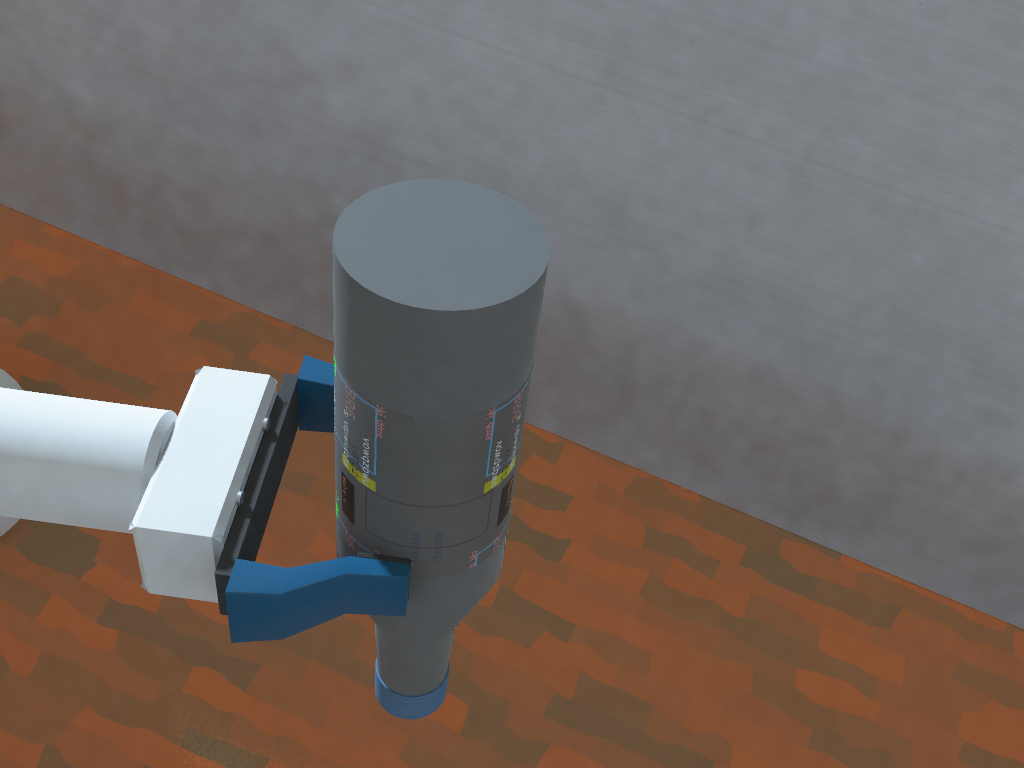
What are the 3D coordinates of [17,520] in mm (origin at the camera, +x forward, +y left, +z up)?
(679, 295, -82)

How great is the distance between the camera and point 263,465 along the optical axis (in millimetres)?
386

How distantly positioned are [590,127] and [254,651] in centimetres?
36.6

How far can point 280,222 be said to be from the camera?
0.94m

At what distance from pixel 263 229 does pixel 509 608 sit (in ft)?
1.47

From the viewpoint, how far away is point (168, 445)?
38.1cm

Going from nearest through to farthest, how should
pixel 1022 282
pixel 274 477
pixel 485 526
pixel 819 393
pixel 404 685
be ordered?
pixel 485 526 < pixel 274 477 < pixel 404 685 < pixel 1022 282 < pixel 819 393

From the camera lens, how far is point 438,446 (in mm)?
328

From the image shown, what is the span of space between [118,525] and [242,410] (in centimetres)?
5.6

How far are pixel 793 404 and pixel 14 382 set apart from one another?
20.96 inches

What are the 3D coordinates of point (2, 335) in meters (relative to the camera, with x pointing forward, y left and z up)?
(0.745, 0.334, 0.032)

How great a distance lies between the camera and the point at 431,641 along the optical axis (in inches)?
16.53

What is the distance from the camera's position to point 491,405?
324 millimetres

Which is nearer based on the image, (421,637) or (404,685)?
(421,637)

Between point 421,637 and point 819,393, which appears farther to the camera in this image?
point 819,393

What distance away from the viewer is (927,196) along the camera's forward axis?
617 mm

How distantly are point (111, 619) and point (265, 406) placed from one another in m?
0.32

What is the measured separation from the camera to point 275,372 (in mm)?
739

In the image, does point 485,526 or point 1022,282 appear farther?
point 1022,282

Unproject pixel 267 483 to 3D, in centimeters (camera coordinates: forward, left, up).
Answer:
(38.6, 8.3, -3.4)

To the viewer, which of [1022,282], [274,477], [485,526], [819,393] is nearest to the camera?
[485,526]

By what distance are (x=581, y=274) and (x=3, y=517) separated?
41.1 centimetres

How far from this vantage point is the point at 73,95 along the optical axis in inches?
36.01
